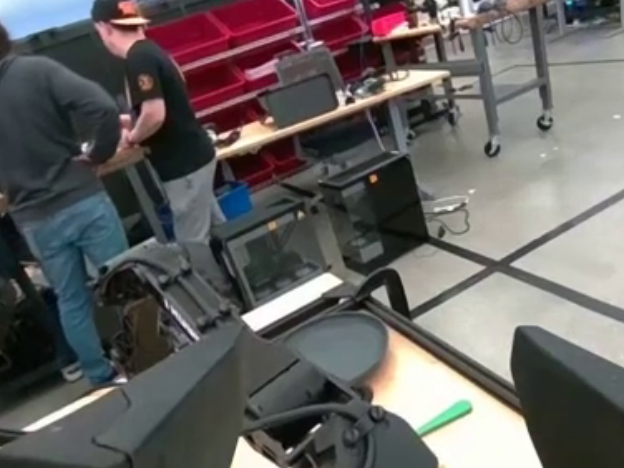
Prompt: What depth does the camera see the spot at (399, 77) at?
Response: approximately 3.41 m

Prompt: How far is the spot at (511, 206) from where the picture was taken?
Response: approximately 3.06 m

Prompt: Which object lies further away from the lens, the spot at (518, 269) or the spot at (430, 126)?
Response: the spot at (430, 126)

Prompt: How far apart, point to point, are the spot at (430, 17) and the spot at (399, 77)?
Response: approximately 0.83 m

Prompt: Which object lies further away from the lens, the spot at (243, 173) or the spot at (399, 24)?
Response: the spot at (399, 24)

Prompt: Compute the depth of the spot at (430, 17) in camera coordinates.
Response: approximately 3.91 m

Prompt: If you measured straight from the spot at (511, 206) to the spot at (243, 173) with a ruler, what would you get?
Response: approximately 1.70 m

